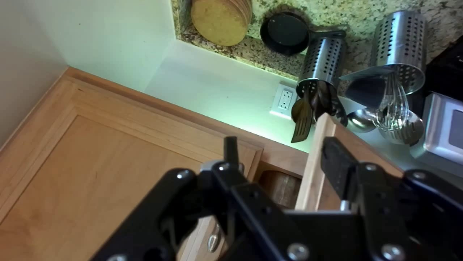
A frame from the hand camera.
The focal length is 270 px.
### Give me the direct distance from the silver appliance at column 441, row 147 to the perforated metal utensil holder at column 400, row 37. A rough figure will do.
29 cm or so.

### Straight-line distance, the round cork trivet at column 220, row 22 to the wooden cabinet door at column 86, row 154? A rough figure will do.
They're about 57 cm apart.

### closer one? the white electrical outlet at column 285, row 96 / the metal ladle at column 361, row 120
The closer one is the metal ladle.

